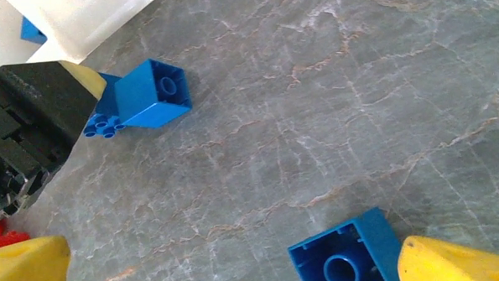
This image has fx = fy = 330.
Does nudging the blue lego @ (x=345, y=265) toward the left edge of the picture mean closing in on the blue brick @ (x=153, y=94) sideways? Yes.
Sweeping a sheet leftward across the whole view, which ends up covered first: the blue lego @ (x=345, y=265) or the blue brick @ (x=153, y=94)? The blue lego.
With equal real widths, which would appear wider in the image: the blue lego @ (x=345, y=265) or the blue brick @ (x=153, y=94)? The blue lego.
